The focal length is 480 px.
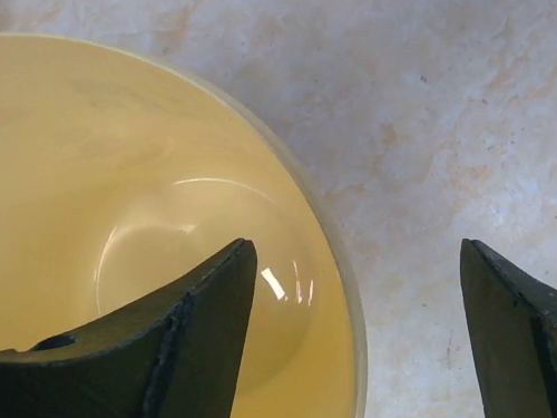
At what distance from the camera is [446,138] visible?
39.5 cm

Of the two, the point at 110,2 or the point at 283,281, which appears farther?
the point at 110,2

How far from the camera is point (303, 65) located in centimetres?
41.4

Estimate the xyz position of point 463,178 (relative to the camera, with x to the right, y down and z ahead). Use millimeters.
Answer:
(158, -26, 392)

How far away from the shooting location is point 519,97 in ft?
1.273

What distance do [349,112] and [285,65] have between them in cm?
6.8

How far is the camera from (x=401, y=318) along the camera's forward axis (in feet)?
1.295

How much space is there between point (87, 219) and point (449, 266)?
28.9 cm

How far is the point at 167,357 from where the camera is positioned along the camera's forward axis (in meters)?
0.086

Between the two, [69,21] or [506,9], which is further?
[69,21]

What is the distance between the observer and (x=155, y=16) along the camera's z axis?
432 millimetres

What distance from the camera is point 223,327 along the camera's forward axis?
11.6 centimetres

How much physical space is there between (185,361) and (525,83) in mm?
399

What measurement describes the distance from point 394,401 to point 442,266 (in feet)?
0.387

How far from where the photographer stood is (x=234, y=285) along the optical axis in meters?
0.125

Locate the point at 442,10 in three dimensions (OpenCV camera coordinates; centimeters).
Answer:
(14.4, -17.5, 40.0)

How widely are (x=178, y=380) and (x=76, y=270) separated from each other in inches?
13.38

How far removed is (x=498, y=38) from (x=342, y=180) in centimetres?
18.7

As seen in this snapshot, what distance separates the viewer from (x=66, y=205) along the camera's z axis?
35.9cm

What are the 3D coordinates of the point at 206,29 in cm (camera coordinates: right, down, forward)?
(-6.1, -15.6, 42.6)

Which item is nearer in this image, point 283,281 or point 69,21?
point 283,281
